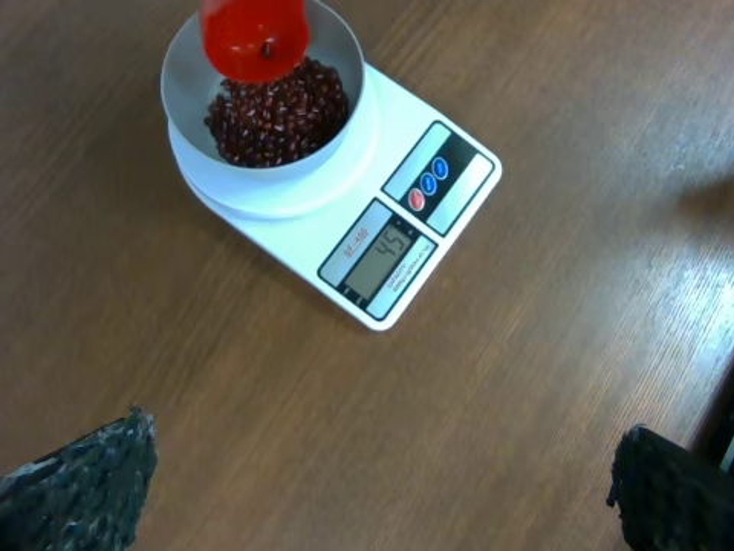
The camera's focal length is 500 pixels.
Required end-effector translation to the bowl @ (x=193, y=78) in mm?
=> 128 to the left, 47 up and 270 forward
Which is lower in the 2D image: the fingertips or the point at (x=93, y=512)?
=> the point at (x=93, y=512)
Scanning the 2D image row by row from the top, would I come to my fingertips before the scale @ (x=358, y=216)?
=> no
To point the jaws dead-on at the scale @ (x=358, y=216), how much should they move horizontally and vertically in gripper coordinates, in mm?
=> 23 to the left and 41 down
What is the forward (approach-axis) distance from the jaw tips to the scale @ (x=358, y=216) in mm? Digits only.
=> 255
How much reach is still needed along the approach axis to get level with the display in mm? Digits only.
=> 240
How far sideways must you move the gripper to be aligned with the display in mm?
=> 8 to the left
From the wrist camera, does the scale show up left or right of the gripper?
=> left
